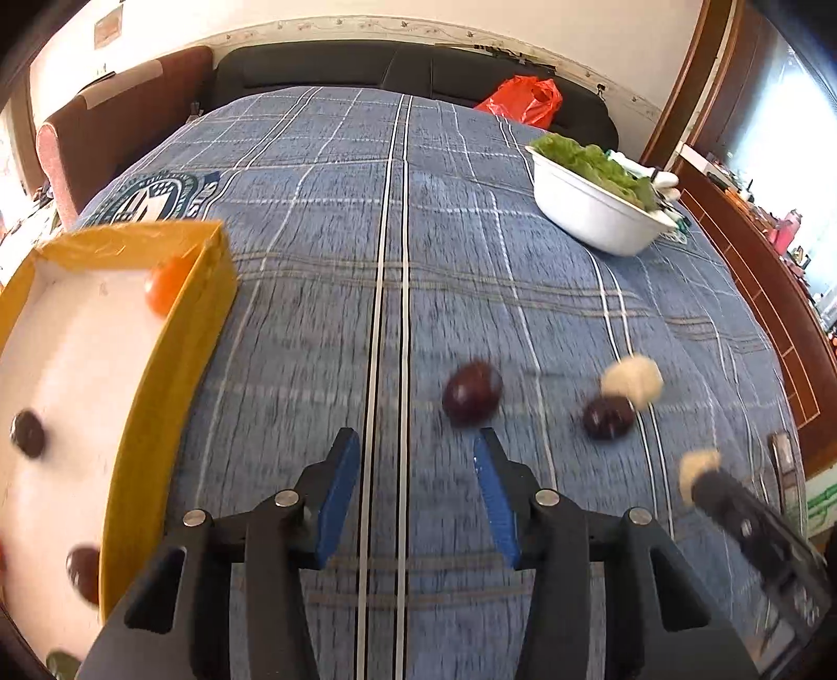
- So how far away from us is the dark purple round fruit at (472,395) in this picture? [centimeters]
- 12.9 centimeters.
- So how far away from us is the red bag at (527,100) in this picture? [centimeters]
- 68.1 centimeters.
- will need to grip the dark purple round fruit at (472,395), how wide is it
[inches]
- 1.1 inches.
